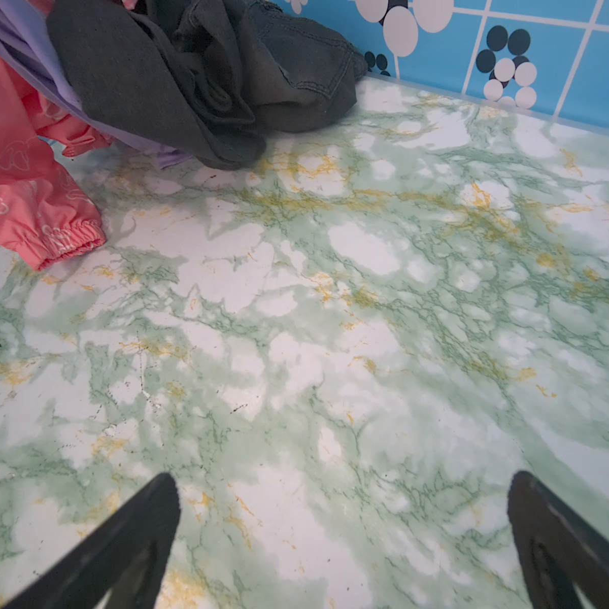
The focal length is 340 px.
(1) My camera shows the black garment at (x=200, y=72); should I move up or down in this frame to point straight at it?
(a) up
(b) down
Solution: a
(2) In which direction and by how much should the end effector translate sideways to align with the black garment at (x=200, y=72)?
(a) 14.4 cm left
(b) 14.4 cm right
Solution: a
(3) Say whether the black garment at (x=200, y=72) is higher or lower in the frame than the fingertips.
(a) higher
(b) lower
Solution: a
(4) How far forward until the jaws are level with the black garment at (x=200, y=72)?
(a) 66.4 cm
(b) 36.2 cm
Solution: b
